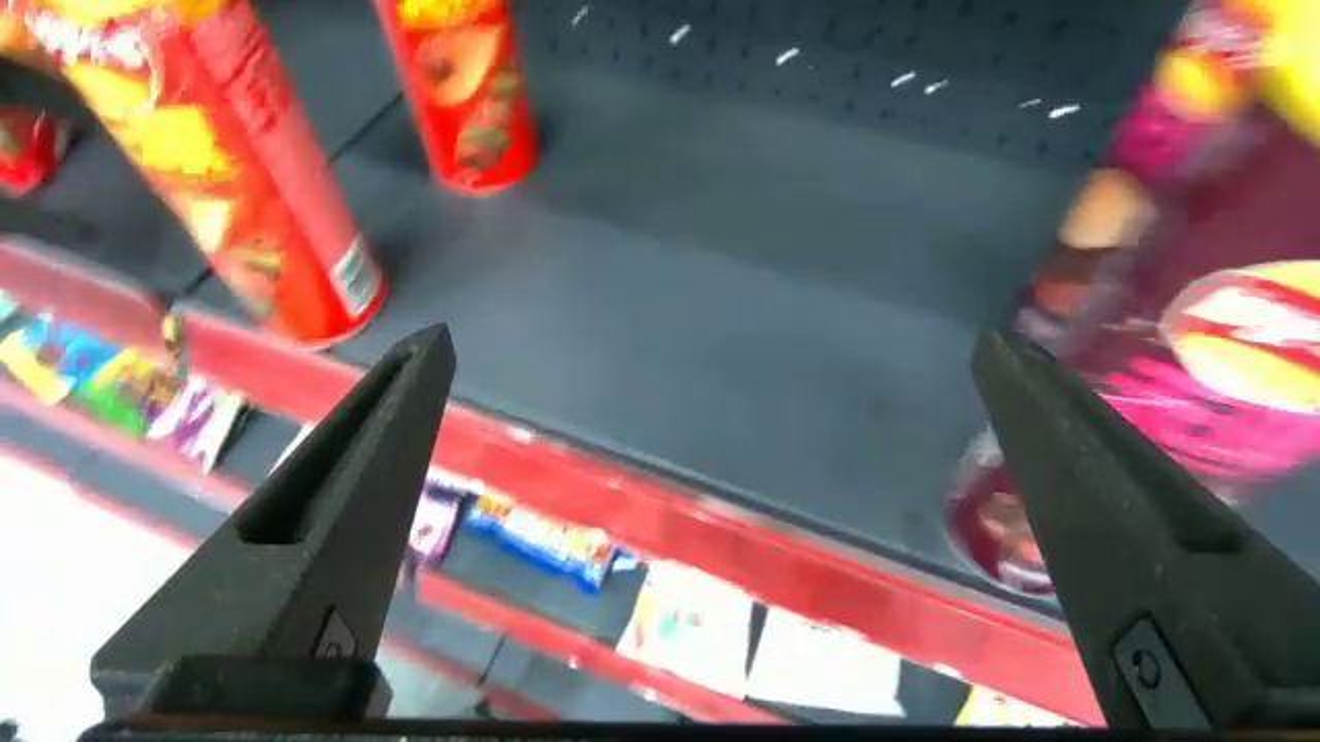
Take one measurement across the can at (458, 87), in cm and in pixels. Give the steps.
Physical size ≈ 6.4 cm
Endpoints: (411, 104), (520, 67)
Apparent size = sqrt((520 - 411)^2 + (104 - 67)^2) = 115 px
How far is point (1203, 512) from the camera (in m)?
0.08
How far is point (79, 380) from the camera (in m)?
0.83
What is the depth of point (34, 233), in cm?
40.7
